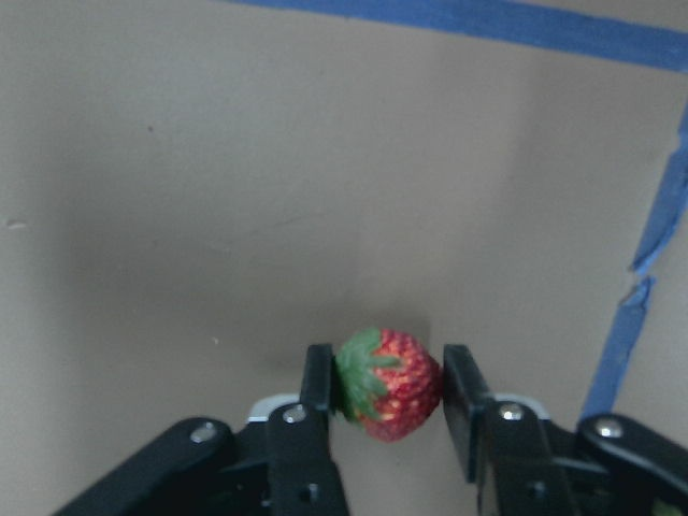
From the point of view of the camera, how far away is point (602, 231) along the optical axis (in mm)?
148

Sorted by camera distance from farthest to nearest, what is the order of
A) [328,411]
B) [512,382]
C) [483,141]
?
[512,382]
[483,141]
[328,411]

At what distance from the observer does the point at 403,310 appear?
0.155 meters

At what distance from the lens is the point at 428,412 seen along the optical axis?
140 mm

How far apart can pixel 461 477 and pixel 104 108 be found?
6.41 inches

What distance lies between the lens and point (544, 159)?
0.464 feet

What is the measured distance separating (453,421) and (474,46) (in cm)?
10.1

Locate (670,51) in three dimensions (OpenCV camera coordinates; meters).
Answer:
(0.084, -0.055, 0.133)

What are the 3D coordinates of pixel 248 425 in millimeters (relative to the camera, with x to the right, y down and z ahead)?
(-23, 37, 109)

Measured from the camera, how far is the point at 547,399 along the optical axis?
0.543 ft

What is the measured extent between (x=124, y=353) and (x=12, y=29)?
9.6 cm

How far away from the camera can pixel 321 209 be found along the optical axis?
0.478 ft

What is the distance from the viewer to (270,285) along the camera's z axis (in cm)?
15.3

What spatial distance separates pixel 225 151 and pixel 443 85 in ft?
0.205

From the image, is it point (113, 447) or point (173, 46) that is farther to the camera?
point (113, 447)

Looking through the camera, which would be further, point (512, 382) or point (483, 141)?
point (512, 382)

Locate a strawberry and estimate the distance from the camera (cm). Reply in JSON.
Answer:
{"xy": [392, 386], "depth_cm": 13.3}

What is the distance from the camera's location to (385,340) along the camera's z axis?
0.141m
